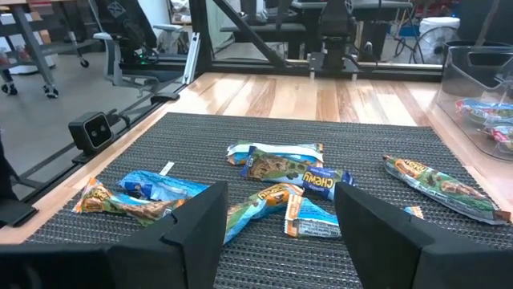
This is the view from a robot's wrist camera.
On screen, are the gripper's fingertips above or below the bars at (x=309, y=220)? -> above
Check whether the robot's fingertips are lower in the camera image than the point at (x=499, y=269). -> no
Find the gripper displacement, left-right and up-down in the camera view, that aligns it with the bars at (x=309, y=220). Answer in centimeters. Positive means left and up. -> (-4, -10)
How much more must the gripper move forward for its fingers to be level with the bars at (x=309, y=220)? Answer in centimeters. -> 11
